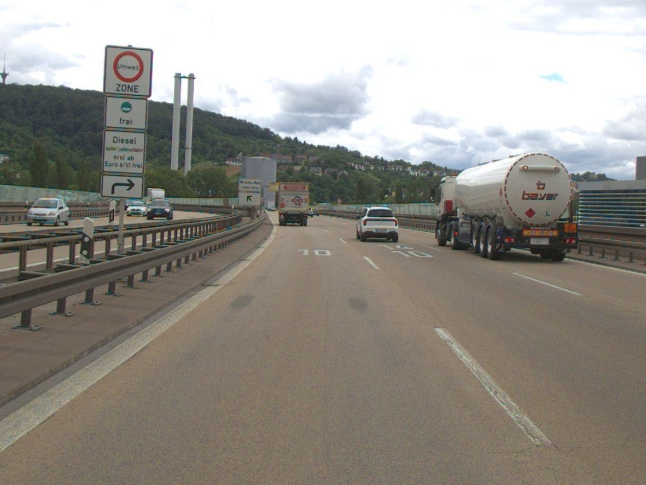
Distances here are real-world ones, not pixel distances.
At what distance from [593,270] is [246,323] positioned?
1548 centimetres

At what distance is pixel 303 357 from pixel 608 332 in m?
4.70

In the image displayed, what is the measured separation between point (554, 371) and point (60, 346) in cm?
507

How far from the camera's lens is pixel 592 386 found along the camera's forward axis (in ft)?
26.5

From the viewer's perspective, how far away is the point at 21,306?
8.68 meters

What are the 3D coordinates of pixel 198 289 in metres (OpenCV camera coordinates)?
(-2.41, 0.86, 17.28)

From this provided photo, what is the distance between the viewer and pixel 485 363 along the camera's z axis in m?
9.20

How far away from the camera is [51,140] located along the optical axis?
15.9 meters

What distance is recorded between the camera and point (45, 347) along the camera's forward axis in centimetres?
925

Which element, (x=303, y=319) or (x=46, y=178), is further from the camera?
(x=46, y=178)

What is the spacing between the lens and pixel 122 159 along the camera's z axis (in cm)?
1597

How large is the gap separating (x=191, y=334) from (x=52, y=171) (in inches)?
234

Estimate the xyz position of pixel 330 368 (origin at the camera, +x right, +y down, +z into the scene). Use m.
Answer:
(0.08, 1.20, 8.91)

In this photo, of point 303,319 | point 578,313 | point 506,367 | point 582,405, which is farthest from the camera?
point 578,313

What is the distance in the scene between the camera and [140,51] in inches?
626

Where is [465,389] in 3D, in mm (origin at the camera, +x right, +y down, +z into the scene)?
(1260, 1240, 7846)

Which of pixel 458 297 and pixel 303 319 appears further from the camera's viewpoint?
pixel 458 297

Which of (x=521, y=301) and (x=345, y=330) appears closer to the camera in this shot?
(x=345, y=330)

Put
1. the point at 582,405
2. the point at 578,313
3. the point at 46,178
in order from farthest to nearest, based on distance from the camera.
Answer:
1. the point at 46,178
2. the point at 578,313
3. the point at 582,405

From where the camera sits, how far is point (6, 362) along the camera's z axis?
8.20 m

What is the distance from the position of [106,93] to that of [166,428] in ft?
34.6

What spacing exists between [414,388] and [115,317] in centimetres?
543

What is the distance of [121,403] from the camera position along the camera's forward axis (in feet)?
23.4
